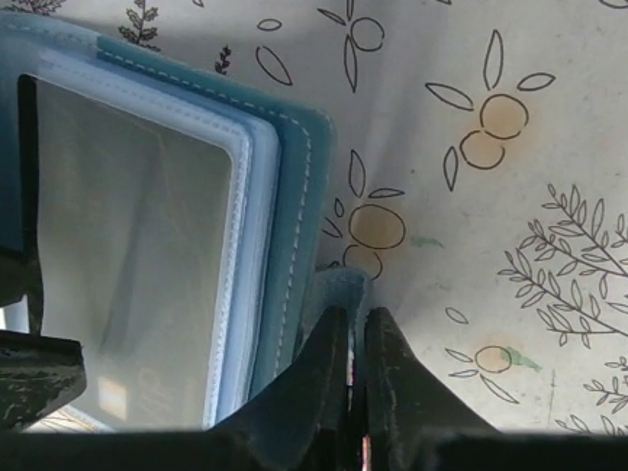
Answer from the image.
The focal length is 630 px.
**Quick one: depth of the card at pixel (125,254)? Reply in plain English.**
From the viewpoint of this photo, the card at pixel (125,254) is 5.8 in away.

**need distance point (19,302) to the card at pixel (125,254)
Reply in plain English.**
Measured point to point, point (19,302) and the card at pixel (125,254) are 1.3 in apart.

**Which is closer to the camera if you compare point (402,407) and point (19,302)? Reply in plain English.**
Of point (402,407) and point (19,302), nearest the camera position is point (402,407).

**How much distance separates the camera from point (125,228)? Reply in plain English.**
The depth at point (125,228) is 5.7 in.

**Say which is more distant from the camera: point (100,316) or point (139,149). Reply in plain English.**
Between point (100,316) and point (139,149), the one lying at greater depth is point (100,316).

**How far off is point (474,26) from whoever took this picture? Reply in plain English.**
The z-distance from the camera to point (474,26) is 4.6 in.

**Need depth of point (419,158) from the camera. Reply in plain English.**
In camera coordinates, point (419,158) has a depth of 5.2 in.

